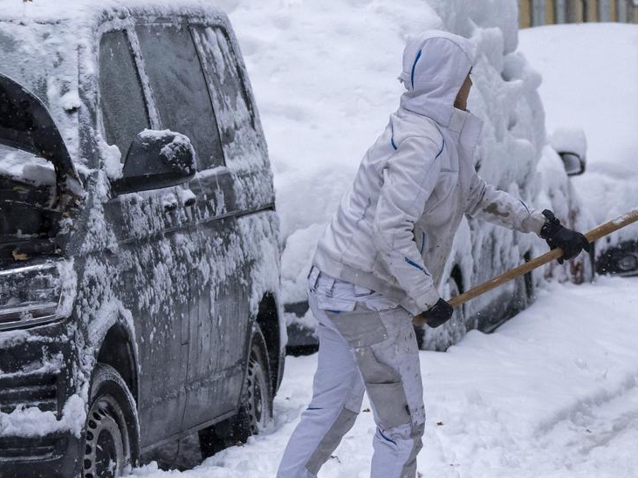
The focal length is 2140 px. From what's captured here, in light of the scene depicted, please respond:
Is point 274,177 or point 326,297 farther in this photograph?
point 274,177

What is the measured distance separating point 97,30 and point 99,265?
3.26ft

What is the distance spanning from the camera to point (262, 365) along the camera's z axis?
9.77m

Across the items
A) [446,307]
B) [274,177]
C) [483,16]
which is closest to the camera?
[446,307]

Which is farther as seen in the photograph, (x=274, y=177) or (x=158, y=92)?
(x=274, y=177)

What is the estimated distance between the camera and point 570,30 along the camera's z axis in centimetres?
1745

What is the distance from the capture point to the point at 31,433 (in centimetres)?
745

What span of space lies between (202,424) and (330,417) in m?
1.51

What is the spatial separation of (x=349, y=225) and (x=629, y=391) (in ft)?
16.1

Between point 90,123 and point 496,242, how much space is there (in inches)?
212

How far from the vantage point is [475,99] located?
12.6m

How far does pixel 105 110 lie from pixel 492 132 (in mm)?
5007

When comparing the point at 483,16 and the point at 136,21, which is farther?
the point at 483,16

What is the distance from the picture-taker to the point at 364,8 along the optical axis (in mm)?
12687

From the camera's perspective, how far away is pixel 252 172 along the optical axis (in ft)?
31.7

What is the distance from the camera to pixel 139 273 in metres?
8.12

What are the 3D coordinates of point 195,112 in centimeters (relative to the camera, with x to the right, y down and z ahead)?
(-52, -53, 911)

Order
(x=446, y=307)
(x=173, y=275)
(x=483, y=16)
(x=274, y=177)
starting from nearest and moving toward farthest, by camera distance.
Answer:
(x=446, y=307) < (x=173, y=275) < (x=274, y=177) < (x=483, y=16)

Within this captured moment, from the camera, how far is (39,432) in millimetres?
7450

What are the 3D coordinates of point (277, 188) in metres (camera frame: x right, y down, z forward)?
(-0.21, -0.26, 11.04)

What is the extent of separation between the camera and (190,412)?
28.9ft

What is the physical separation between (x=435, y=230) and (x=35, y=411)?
59.8 inches

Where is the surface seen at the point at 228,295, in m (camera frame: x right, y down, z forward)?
(-0.38, 0.24, 9.09)
